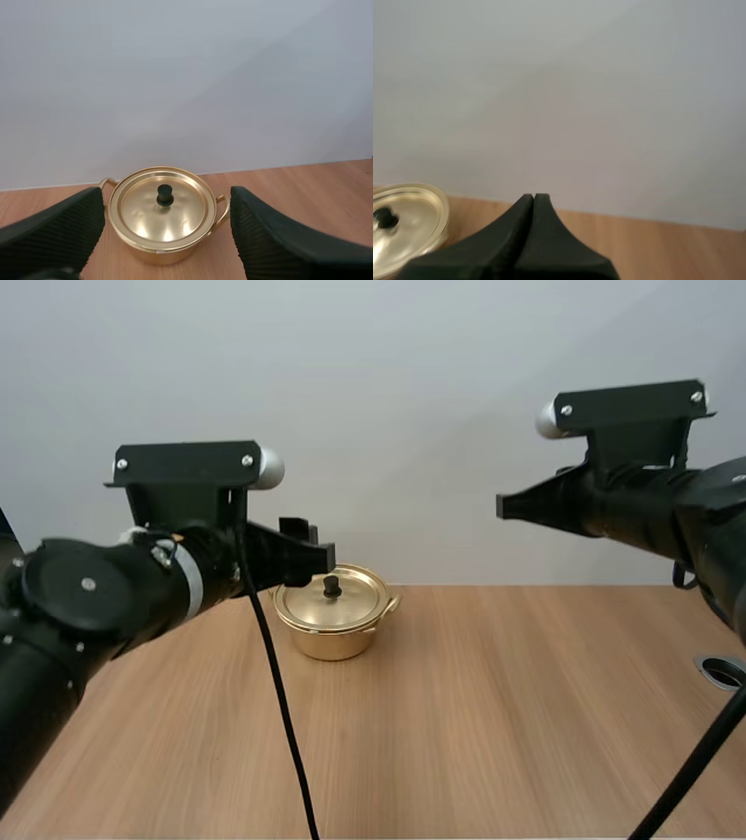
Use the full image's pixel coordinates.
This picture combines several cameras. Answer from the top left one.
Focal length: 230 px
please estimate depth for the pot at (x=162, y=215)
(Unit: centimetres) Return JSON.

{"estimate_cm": 34.0}

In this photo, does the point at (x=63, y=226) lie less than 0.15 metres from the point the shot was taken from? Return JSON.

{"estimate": true}

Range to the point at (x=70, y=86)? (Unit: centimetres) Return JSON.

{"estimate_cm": 35.8}

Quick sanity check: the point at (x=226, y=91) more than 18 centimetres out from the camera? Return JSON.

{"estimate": true}

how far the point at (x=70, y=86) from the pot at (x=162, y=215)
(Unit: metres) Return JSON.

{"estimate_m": 0.249}

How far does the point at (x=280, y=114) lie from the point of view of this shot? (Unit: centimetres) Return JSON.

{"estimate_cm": 49.6}

